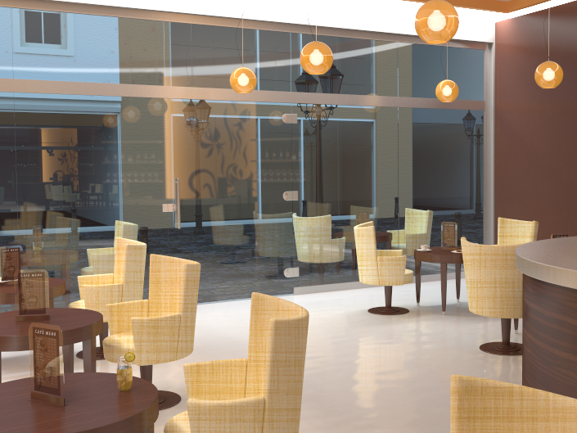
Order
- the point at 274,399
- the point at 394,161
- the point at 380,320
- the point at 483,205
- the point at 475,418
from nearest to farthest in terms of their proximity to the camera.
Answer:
the point at 475,418, the point at 274,399, the point at 380,320, the point at 394,161, the point at 483,205

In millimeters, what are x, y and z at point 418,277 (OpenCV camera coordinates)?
(1549, 731, 8564)

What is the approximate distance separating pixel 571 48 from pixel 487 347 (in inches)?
186

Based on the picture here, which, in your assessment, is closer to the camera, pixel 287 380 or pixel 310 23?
pixel 287 380

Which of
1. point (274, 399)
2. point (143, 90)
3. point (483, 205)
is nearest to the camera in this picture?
point (274, 399)

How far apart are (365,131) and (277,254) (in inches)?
82.0

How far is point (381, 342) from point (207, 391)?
11.1 ft

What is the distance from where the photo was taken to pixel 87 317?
16.3 ft

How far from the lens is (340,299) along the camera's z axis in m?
9.17

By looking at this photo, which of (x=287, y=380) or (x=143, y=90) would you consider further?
(x=143, y=90)

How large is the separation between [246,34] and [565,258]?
5818mm

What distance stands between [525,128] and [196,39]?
4.72 meters

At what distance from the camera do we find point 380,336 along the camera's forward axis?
7.13 metres

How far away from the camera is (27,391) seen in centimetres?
333

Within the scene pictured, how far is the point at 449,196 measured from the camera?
10500mm

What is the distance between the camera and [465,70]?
1050cm

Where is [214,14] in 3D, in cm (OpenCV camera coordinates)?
(-88, -244, 879)

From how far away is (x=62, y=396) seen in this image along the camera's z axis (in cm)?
311

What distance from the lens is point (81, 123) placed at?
8315 millimetres

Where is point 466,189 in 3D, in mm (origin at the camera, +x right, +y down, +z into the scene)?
(2636, -401, 10615)

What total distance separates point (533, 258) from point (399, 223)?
19.1ft

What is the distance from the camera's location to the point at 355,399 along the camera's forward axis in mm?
5214
